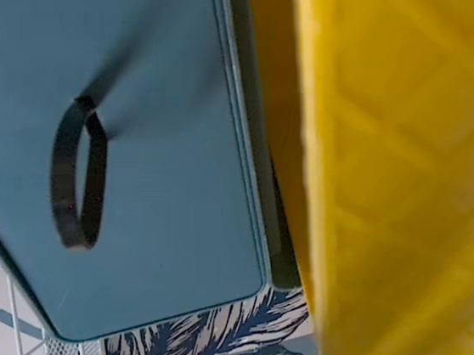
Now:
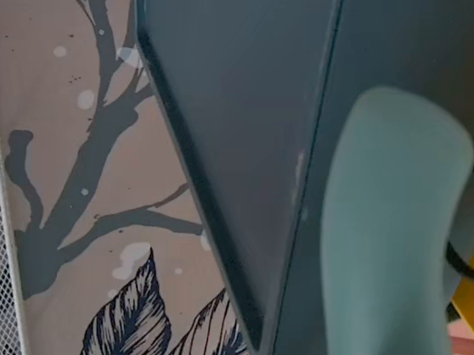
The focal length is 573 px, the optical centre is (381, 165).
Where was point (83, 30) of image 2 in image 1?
out of view
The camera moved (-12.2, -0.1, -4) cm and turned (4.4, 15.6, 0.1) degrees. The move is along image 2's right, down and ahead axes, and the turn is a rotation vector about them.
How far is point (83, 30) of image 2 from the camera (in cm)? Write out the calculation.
Match in image 1: out of view, so can't triangulate
Depth ≈ 59.9 cm
